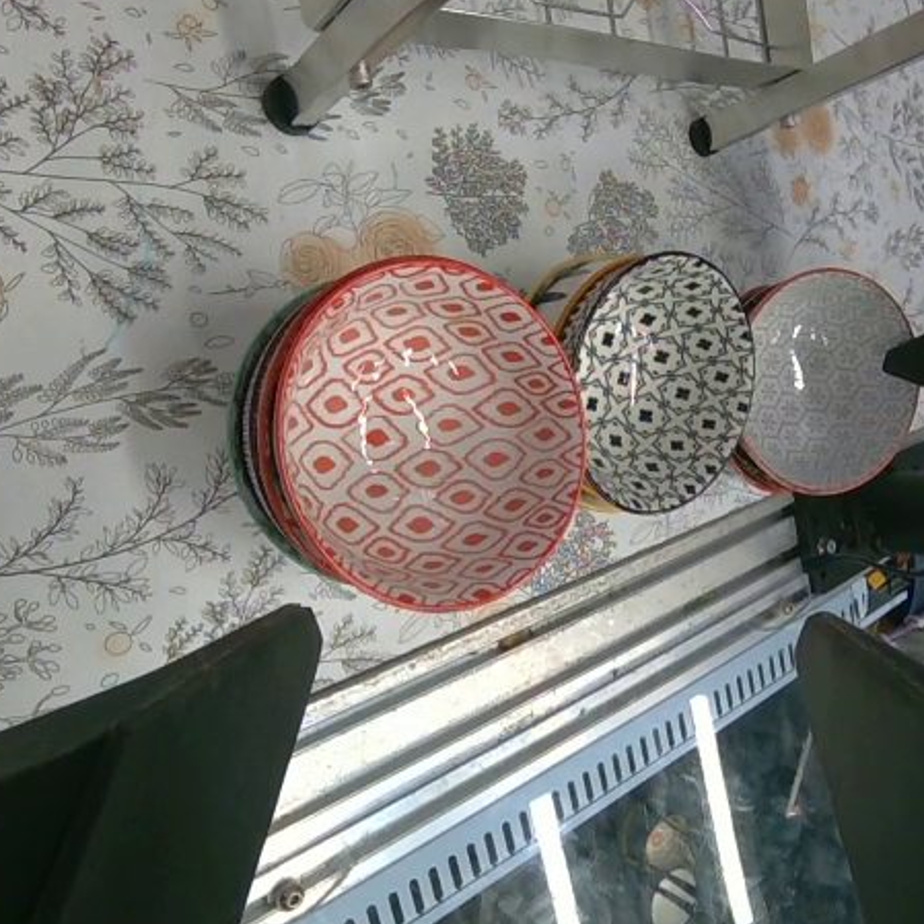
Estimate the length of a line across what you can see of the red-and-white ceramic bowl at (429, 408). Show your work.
True size ≈ 11.8 cm
Edges: (430, 258), (430, 610)
Size in pixels = 610 - 258 = 352 px
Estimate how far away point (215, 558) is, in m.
0.323
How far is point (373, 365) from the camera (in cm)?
29.7
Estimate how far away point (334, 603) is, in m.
0.119
